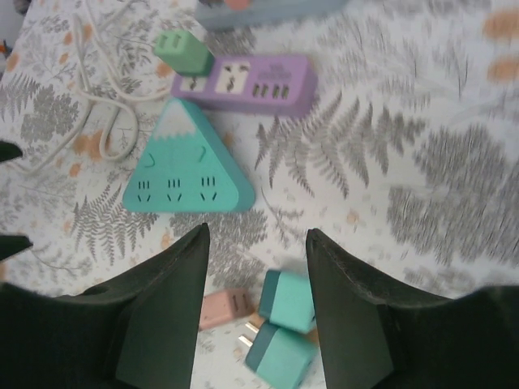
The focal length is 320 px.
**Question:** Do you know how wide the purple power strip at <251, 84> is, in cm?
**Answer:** 5.5 centimetres or so.

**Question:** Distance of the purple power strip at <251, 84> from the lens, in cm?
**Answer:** Roughly 31.0 centimetres.

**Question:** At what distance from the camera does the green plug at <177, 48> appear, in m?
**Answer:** Roughly 0.300 metres.

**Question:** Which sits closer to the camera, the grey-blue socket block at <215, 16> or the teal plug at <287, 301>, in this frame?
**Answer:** The teal plug is nearer.

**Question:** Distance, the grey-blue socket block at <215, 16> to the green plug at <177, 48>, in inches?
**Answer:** Around 3.6 inches.

